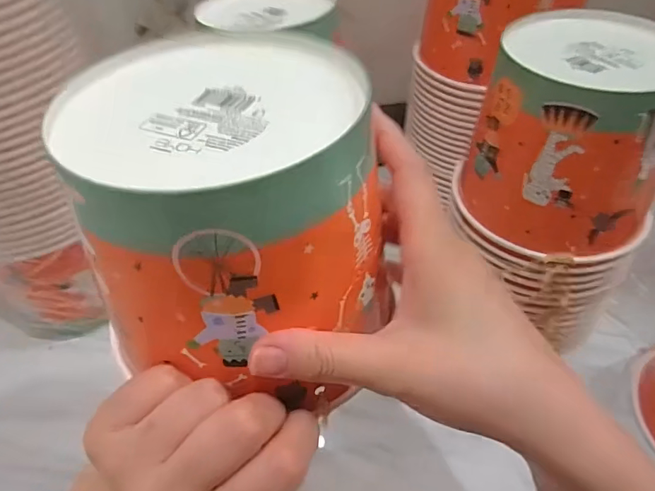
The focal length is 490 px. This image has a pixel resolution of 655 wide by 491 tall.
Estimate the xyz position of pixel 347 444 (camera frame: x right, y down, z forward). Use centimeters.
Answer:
(1.7, 16.6, 41.6)

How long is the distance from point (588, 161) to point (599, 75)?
0.061 meters

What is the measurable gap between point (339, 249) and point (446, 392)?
71 millimetres

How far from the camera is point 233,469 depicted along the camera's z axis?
0.191 metres

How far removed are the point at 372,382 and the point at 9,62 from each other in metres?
0.338

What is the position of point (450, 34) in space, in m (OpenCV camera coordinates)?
(0.116, -0.199, 0.462)

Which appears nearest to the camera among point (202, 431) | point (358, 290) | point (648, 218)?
point (202, 431)

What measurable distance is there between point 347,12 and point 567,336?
40.9cm

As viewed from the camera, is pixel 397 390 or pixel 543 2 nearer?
pixel 397 390

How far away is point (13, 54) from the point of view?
34.2cm

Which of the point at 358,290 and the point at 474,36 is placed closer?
the point at 358,290

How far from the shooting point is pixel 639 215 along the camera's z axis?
1.269 feet

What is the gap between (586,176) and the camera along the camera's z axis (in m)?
0.345

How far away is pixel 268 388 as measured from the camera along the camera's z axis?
0.732ft

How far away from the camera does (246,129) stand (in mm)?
198

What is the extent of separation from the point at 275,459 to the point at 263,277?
7.2 centimetres

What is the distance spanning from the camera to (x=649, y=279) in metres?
0.484

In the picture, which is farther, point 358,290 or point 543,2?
point 543,2

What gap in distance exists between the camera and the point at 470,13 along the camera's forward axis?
1.432 feet

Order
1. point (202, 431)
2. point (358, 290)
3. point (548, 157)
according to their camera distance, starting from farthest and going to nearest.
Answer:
1. point (548, 157)
2. point (358, 290)
3. point (202, 431)

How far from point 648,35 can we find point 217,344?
14.65 inches

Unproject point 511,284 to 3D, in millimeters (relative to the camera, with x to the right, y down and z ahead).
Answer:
(151, 32, 409)

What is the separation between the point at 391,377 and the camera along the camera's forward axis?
199 mm
